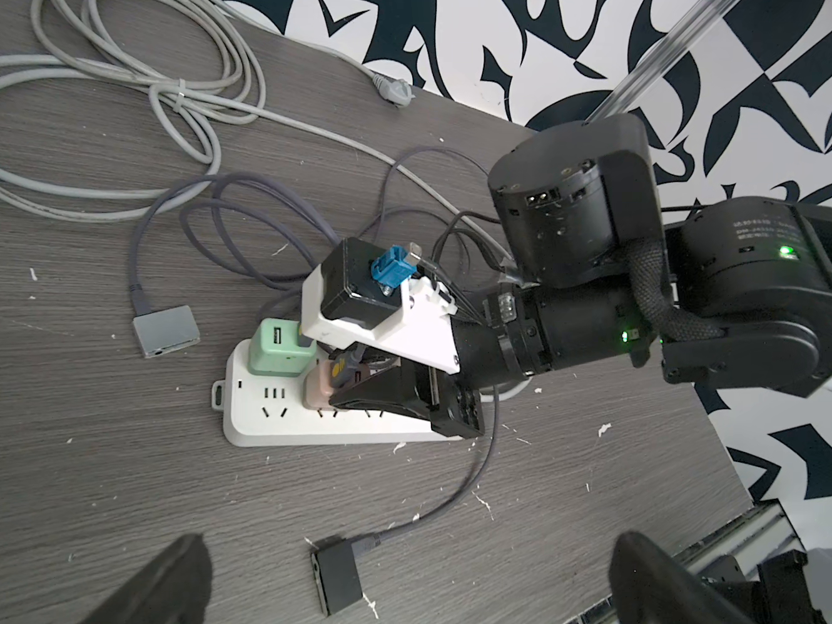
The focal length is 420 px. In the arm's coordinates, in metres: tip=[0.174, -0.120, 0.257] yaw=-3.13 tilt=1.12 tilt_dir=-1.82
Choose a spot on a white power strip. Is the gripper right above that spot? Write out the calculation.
White power strip: pixel (268, 419)
Where the gripper would land: (223, 600)
Gap right in the image ≈ 0.004 m
Gap up in the image ≈ 0.107 m
Image right, in the arm's axes = (cos(yaw), sin(yaw)) = (cos(-3.13), sin(-3.13)) = (-1.000, -0.012)
Image up, in the arm's axes = (-sin(yaw), cos(yaw)) = (0.012, -1.000)
Move = gap right × image right + gap up × image up = 0.004 × (-1.000, -0.012) + 0.107 × (0.012, -1.000) = (-0.003, -0.107) m
Goal = tip + move = (0.174, -0.120) + (-0.003, -0.107) = (0.171, -0.227) m
Length of the move = √((-0.003)² + (-0.107)²) = 0.107 m
Lined up (within 0.02 m)? 0.107 ≥ 0.02, so no
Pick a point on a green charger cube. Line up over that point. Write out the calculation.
Green charger cube: pixel (281, 348)
Where the gripper would land: (223, 600)
Gap right in the image ≈ -0.003 m
Gap up in the image ≈ 0.140 m
Image right, in the arm's axes = (cos(yaw), sin(yaw)) = (cos(-3.13), sin(-3.13)) = (-1.000, -0.012)
Image up, in the arm's axes = (-sin(yaw), cos(yaw)) = (0.012, -1.000)
Move = gap right × image right + gap up × image up = -0.003 × (-1.000, -0.012) + 0.140 × (0.012, -1.000) = (0.005, -0.140) m
Goal = tip + move = (0.174, -0.120) + (0.005, -0.140) = (0.179, -0.260) m
Length of the move = √(0.005² + (-0.140)²) = 0.140 m
Lined up to begin with (within 0.02 m)? 0.140 ≥ 0.02, so no
